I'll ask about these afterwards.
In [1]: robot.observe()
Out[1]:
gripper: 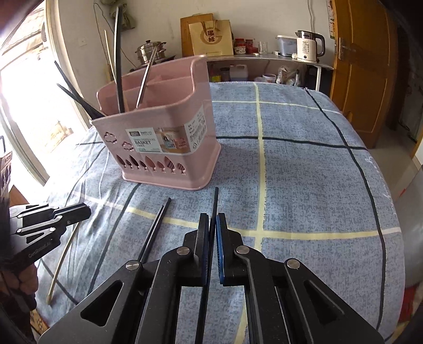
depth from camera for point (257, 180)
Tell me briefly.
Close to 0.190 m.
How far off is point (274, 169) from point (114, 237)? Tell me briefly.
About 0.217 m, straight-line.
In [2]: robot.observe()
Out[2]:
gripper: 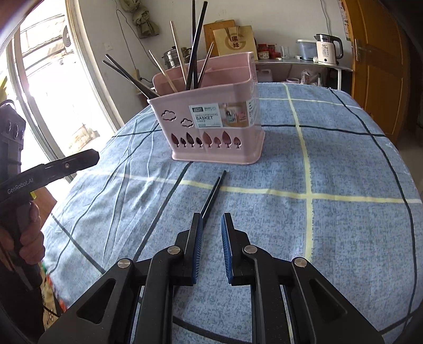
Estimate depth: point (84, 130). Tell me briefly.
Close to 2.953 m.
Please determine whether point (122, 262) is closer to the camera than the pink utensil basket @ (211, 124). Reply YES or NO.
YES.
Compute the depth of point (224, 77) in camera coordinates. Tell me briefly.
It's about 0.182 m away.
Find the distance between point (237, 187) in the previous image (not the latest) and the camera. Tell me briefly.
The depth is 0.188 m.
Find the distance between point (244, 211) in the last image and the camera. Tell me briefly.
I'd say 0.166 m.
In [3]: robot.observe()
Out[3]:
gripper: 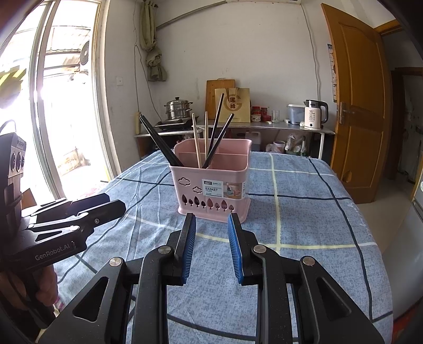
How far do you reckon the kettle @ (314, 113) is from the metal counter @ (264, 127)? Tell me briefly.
Just about 0.428 m.
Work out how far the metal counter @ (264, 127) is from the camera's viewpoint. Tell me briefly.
Maybe 1.150 m.
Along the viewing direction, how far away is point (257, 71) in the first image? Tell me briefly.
Approximately 1.202 m.
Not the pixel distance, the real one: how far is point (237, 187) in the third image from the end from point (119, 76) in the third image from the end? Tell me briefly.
I get 0.167 m.
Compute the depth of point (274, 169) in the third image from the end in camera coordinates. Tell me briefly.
The camera is 0.197 m from point (274, 169) in the third image from the end.
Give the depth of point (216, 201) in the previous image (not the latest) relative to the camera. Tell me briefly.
About 0.184 m from the camera.
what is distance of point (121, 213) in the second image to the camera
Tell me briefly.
Roughly 0.207 m.
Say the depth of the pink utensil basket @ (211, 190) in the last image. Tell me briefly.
0.289 m or so.
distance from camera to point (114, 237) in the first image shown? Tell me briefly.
Roughly 0.166 m from the viewpoint.
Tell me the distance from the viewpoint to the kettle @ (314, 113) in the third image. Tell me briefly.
Its depth is about 0.980 m.
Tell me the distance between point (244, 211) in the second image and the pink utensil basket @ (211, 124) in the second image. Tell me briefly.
Straight line: 0.110 m.
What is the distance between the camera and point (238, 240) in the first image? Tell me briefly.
It's roughly 0.088 m from the lens.
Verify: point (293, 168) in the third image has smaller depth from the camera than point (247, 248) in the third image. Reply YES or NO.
NO.
